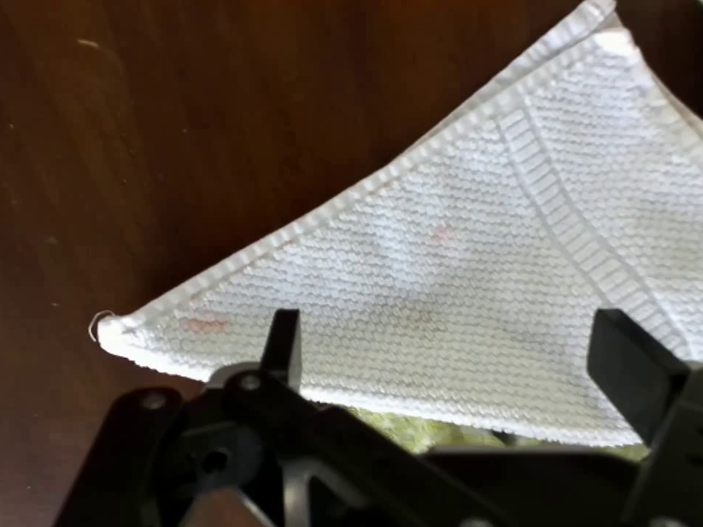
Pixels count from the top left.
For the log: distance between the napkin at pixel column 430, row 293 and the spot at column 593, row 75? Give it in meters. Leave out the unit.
0.123

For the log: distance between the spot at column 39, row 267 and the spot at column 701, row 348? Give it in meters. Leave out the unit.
0.283

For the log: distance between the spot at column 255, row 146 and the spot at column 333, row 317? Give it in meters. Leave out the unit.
0.081

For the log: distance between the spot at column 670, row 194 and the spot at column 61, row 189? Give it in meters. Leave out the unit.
0.259

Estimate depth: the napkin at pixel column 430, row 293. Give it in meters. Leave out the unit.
0.245

